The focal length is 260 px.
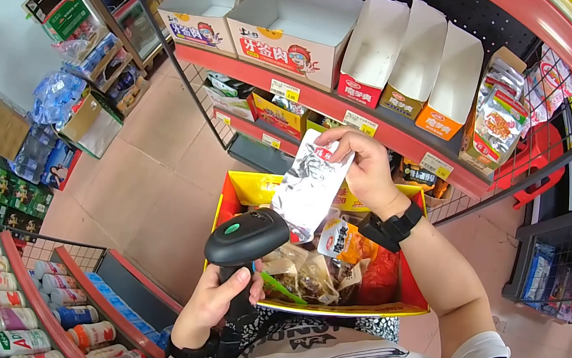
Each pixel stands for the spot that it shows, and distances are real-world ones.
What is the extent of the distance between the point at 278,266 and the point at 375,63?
40.8 centimetres

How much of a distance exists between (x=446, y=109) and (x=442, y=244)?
10.49 inches

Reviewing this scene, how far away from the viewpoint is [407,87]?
42.1cm

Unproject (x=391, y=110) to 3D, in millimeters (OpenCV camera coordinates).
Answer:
(182, -118, 403)

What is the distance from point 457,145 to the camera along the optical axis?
14.73 inches

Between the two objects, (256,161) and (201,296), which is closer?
(201,296)

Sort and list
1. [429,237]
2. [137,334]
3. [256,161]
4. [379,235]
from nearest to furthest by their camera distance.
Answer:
1. [429,237]
2. [379,235]
3. [137,334]
4. [256,161]

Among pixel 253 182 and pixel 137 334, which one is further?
pixel 137 334

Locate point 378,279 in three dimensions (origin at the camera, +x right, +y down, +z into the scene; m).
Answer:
(0.164, 0.177, 0.405)

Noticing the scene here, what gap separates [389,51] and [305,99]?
0.211 metres

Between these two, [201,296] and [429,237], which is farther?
[429,237]

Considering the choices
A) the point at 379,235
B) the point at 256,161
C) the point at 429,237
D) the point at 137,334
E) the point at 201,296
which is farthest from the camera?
the point at 256,161

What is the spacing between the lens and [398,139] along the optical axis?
1.331 ft

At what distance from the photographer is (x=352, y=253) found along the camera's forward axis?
0.452 m

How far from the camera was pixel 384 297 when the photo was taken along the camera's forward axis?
1.328 feet

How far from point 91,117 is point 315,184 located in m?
1.342

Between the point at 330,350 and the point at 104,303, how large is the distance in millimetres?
729

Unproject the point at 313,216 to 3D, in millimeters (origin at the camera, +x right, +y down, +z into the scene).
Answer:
(37, 50, 338)

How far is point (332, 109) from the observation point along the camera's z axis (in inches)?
17.12

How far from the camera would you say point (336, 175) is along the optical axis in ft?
1.046

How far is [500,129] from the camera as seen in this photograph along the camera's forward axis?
0.307 metres

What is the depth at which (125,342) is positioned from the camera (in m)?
0.514

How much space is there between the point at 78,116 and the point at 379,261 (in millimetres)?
1440
